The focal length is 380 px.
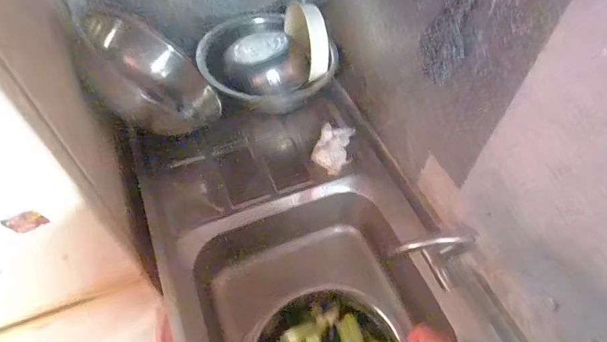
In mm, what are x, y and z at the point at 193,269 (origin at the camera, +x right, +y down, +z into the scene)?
(-215, 194, 757)

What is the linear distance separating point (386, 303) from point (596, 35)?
2.027 feet

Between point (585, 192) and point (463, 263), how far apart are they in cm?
29.5

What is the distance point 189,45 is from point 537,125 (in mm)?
839

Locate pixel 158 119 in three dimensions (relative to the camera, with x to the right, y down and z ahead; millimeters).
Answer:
(-319, -114, 862)

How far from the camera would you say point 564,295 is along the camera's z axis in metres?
0.497

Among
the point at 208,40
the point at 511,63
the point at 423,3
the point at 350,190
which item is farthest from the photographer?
the point at 208,40

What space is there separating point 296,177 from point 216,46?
0.377 metres

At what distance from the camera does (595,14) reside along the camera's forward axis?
1.217ft

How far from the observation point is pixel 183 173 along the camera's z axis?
0.822m

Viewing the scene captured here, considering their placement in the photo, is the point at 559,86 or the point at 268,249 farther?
the point at 268,249

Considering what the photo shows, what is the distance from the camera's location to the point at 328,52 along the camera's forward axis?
34.95 inches

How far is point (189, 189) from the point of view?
791 millimetres

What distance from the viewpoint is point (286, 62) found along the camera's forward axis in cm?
89.2

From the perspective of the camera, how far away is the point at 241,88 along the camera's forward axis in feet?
2.911

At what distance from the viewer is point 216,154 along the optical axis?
0.865 metres

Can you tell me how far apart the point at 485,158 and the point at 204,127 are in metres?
0.604

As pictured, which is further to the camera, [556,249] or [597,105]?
[556,249]

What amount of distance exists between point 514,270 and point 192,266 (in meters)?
0.577

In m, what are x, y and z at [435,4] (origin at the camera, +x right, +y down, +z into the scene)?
(0.206, -0.259, 0.584)

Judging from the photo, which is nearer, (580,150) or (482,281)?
(580,150)

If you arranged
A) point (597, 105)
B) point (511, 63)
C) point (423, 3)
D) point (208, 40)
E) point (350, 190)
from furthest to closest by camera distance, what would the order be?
point (208, 40), point (350, 190), point (423, 3), point (511, 63), point (597, 105)

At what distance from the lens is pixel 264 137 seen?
0.901 meters
